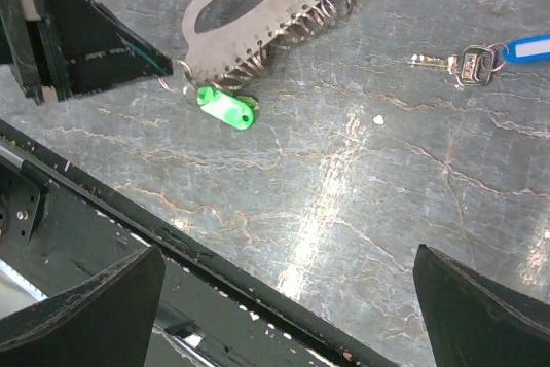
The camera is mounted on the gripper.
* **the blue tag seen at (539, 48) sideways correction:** 146 mm right
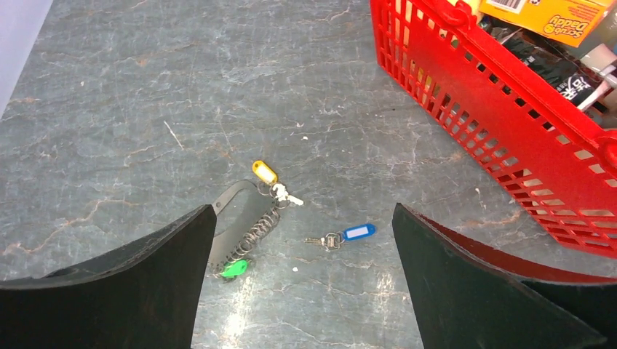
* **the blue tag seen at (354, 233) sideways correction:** 72 mm right
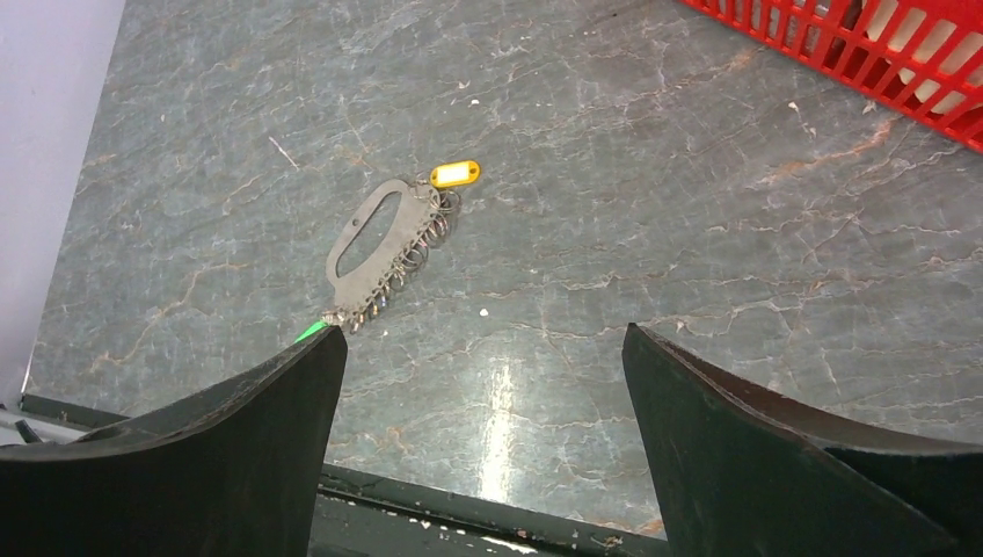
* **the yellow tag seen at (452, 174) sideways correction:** 30 mm left
